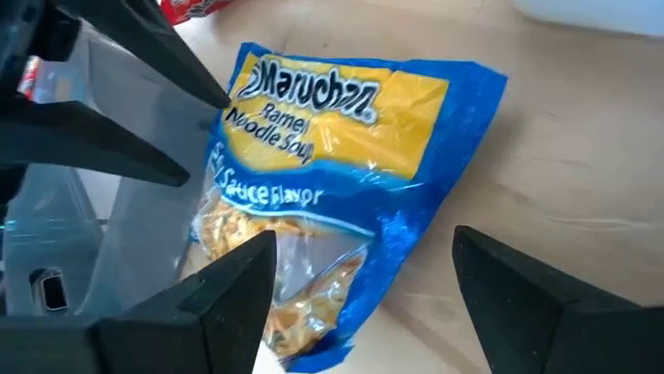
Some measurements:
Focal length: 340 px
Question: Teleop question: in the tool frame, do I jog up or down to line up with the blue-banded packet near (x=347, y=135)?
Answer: up

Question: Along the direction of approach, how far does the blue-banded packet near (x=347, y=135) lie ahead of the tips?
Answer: 1.3 centimetres

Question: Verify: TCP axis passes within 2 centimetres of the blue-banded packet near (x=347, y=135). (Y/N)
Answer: N

